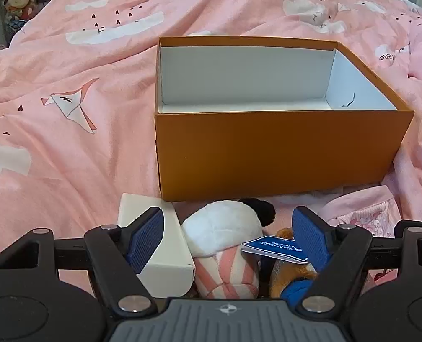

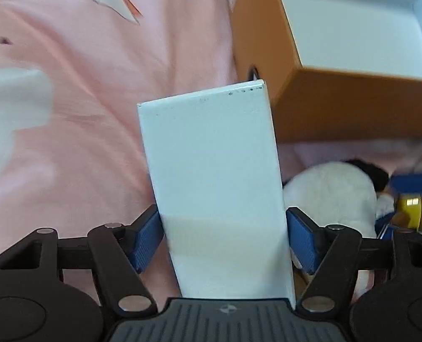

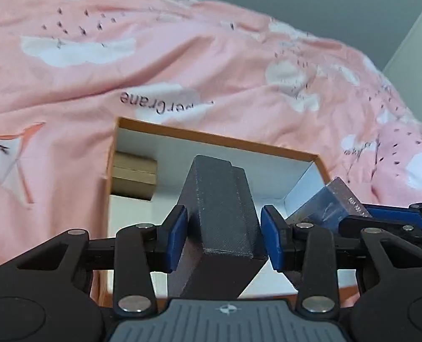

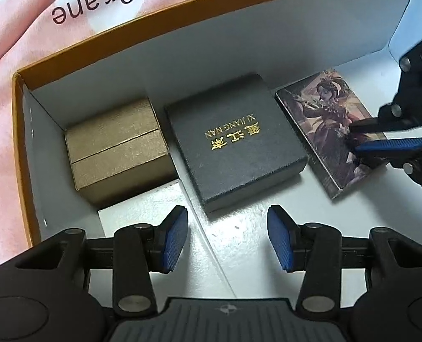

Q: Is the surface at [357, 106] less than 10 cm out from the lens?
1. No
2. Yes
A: 1
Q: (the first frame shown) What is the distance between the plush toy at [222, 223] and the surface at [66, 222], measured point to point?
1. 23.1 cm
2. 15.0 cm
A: 2
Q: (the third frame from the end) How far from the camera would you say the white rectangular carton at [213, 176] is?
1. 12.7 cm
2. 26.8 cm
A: 1
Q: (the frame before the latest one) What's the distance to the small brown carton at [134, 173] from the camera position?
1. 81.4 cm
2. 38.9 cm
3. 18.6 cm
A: 2
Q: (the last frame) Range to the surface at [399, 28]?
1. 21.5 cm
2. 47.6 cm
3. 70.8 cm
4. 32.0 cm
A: 1
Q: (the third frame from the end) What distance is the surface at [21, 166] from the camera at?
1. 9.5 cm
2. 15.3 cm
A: 2
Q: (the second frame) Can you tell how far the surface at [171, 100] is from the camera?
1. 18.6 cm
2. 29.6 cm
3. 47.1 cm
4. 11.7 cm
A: 4
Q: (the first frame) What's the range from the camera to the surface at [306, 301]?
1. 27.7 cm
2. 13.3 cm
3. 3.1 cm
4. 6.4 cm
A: 4
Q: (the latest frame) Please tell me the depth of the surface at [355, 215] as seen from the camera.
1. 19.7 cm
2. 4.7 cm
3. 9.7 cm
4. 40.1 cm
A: 1
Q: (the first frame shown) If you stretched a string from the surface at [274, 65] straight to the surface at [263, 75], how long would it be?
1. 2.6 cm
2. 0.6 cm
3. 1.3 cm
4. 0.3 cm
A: 1
